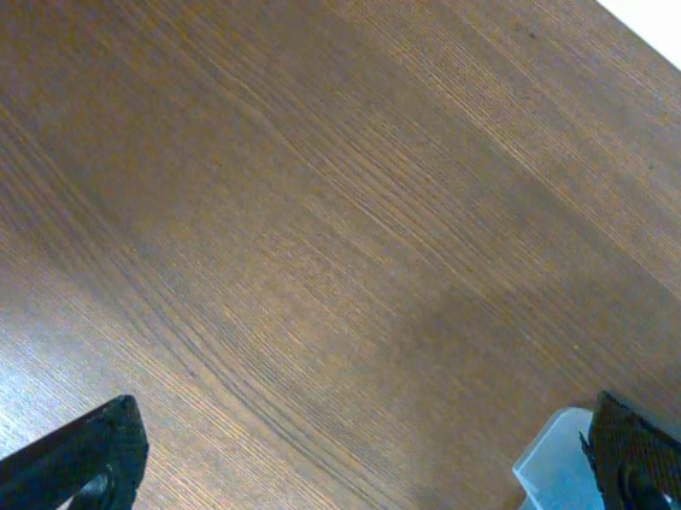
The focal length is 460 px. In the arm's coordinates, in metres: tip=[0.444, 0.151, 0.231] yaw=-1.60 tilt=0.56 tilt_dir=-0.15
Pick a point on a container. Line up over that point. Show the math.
Container: at (556, 461)
Going straight down, the gripper lands at: (346, 333)
Error right in the picture ≈ 0.157 m
Error up in the picture ≈ -0.092 m
Picture right, in the arm's axes = (cos(yaw), sin(yaw)) = (cos(-1.60), sin(-1.60)) = (-0.029, -1.000)
Picture up, in the arm's axes = (-sin(yaw), cos(yaw)) = (1.000, -0.029)
Move = error right × picture right + error up × picture up = 0.157 × (-0.029, -1.000) + (-0.092) × (1.000, -0.029) = (-0.097, -0.154) m
Goal = tip + move = (0.444, 0.151) + (-0.097, -0.154) = (0.347, -0.003) m
Length of the move = √((-0.097)² + (-0.154)²) = 0.182 m
Lined up before moving (within 0.02 m)? 0.182 ≥ 0.02, so no
